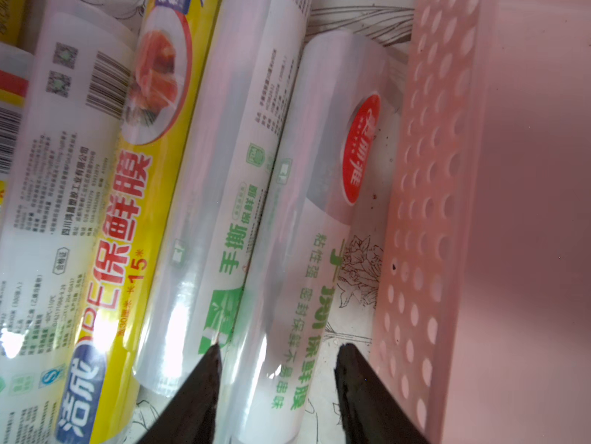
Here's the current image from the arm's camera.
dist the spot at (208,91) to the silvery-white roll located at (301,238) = 8.1 centimeters
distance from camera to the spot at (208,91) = 12.0 centimeters
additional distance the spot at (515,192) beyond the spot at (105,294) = 4.2 centimeters
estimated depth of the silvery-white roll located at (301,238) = 12.0 centimeters
